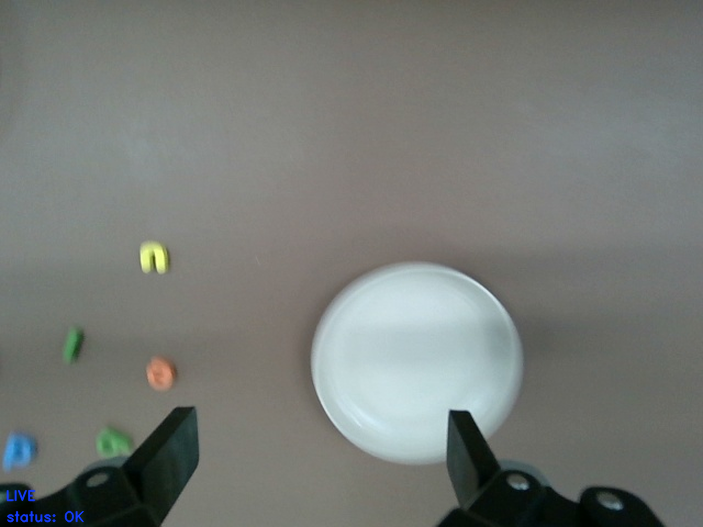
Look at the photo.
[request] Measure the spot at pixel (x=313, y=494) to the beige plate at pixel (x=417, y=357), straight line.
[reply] Somewhere around 190 mm.
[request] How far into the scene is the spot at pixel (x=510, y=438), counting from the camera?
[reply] 443 mm, roughly.
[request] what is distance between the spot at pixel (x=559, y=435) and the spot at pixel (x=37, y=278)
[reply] Best guess: 553 mm.
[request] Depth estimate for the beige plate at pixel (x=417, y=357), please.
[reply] I'd say 424 mm.
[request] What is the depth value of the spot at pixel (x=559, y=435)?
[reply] 443 mm, roughly.
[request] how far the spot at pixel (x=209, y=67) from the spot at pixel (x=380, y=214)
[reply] Around 206 mm, point to point.
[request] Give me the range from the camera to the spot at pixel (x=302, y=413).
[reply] The spot at pixel (x=302, y=413) sits about 438 mm away.
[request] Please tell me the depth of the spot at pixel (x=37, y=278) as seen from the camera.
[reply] Roughly 414 mm.
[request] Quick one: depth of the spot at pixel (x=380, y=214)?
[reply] The camera is 406 mm from the spot at pixel (x=380, y=214).
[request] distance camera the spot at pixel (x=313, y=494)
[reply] Estimated at 454 mm.
